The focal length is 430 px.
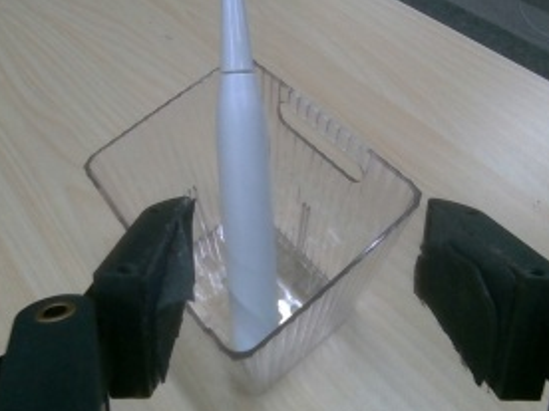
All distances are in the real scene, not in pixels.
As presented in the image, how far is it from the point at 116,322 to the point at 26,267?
24.3 cm

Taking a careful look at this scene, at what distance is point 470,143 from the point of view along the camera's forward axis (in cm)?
33.0

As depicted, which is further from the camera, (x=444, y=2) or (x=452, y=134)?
(x=444, y=2)

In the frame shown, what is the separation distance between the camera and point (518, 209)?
298mm

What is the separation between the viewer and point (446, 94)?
36.0 cm

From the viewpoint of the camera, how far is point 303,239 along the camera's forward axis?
262 mm

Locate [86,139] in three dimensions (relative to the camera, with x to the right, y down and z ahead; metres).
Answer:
(-0.145, -0.051, 0.329)

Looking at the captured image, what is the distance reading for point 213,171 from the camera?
0.248 meters

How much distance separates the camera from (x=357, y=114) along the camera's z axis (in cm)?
34.6

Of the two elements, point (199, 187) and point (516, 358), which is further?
point (199, 187)

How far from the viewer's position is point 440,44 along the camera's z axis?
1.299 feet

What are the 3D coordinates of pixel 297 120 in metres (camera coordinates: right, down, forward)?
(0.011, -0.041, 0.205)

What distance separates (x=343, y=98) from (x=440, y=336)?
0.199 m

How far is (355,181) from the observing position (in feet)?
0.622

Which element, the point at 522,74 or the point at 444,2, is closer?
the point at 522,74

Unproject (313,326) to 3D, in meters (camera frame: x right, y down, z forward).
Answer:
(0.016, 0.050, 0.179)

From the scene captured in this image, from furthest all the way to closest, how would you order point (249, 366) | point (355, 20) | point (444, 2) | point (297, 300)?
1. point (444, 2)
2. point (355, 20)
3. point (297, 300)
4. point (249, 366)

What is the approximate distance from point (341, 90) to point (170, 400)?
26.4 cm

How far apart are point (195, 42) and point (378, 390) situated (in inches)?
12.74

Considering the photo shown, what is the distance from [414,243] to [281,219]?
9.0 cm

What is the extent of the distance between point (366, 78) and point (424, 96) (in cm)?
5.0

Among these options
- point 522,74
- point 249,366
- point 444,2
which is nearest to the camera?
point 249,366

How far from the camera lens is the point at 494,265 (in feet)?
0.245
